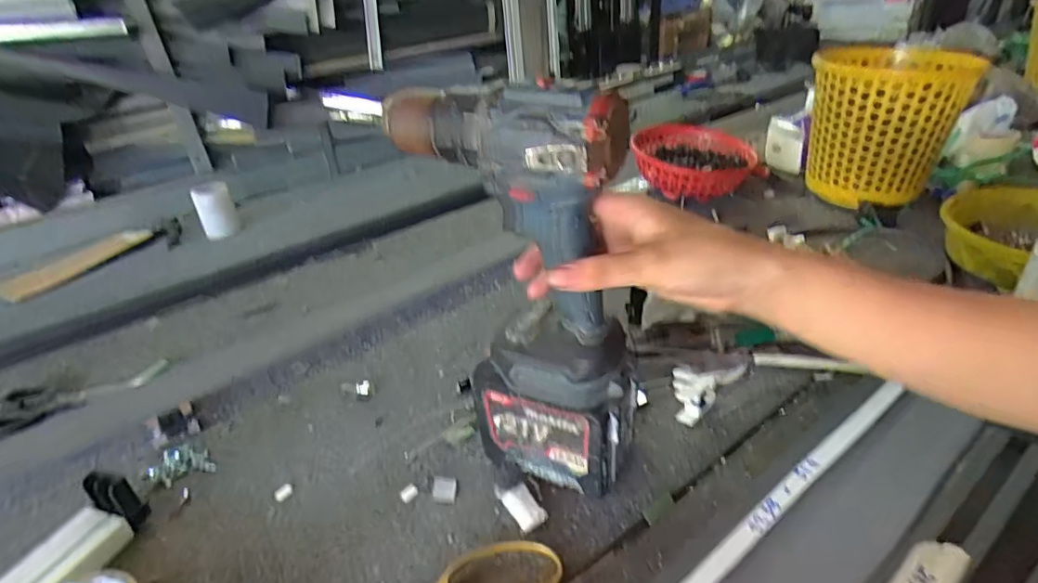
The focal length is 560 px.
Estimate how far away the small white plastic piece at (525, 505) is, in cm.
40.7
